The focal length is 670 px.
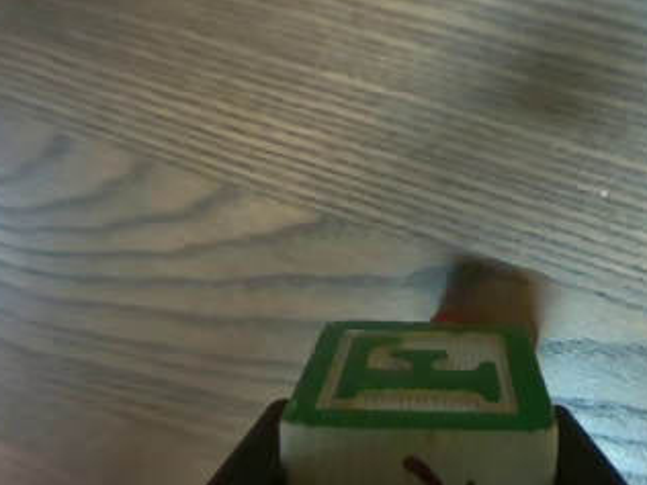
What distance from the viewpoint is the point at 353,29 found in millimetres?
180

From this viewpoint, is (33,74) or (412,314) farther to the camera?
(33,74)

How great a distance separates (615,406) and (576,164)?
0.07 m

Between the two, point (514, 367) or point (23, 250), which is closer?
point (514, 367)

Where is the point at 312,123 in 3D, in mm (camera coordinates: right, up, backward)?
(-2, 34, -191)

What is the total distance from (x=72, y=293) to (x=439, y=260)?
0.422 feet

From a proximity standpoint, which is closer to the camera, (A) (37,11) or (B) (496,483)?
(B) (496,483)

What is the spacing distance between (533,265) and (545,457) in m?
0.11

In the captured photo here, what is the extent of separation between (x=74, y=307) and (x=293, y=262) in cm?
8.5

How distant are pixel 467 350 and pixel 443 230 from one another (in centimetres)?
9.2

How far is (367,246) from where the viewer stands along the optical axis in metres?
0.19

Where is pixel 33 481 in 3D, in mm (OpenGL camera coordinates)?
(-103, -87, -270)

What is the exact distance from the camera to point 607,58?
15.4 centimetres

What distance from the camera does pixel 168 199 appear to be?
0.22m

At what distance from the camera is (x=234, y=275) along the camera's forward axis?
0.21m

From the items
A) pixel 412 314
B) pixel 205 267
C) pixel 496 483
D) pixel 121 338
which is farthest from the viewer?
pixel 121 338

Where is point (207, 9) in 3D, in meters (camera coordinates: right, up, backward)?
(-0.033, 0.068, -0.196)

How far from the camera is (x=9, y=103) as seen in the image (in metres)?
0.23

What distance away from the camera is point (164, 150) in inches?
8.41

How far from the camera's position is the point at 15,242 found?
247 millimetres

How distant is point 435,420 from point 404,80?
0.12 meters

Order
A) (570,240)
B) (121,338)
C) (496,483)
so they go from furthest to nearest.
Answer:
(121,338)
(570,240)
(496,483)

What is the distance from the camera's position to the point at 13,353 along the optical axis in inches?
10.20
